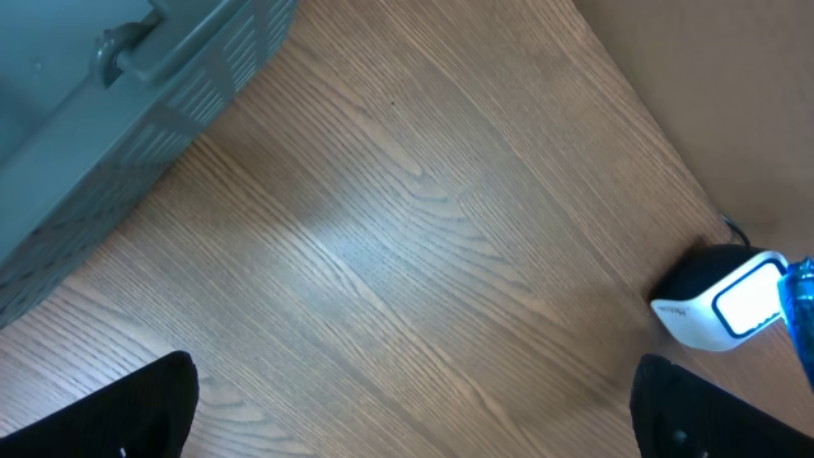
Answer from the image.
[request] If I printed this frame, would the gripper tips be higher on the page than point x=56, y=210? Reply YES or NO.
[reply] NO.
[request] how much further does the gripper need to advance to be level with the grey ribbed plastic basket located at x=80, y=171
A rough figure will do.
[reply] Estimated 3 inches.
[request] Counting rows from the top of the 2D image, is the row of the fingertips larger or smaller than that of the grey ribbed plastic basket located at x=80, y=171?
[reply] The row number is larger for the fingertips.
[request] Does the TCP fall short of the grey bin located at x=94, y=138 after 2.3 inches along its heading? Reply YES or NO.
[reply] YES.
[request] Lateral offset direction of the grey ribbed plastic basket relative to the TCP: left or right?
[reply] Left, judging by the image.
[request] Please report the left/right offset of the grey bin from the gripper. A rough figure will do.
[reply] Estimate: 5 inches left.
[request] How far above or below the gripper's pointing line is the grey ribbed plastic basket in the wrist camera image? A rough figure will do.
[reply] Move 1 inch up.
